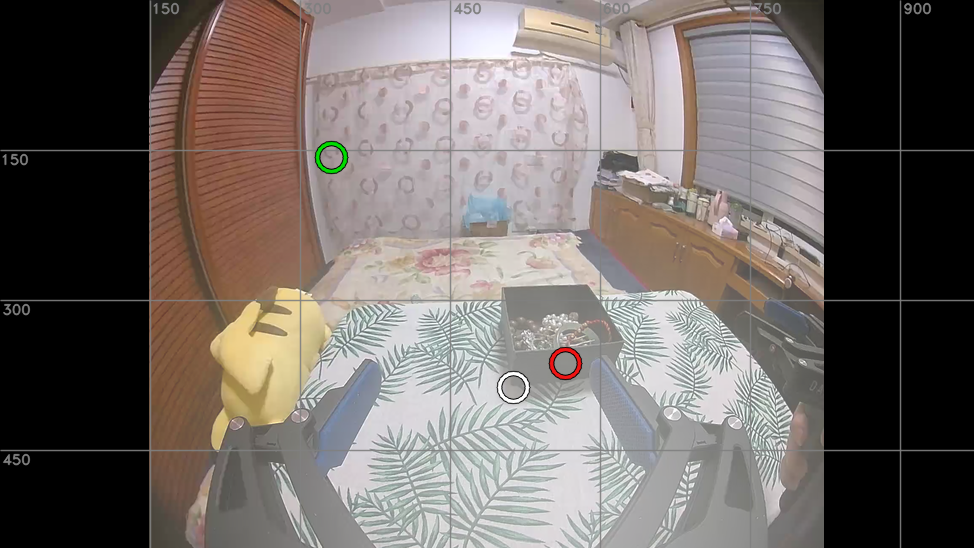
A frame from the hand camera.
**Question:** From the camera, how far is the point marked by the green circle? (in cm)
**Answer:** 172.5

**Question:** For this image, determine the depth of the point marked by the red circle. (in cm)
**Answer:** 26.0

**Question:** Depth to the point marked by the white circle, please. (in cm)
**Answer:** 27.5

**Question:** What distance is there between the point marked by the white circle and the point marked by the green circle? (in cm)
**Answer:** 224.8

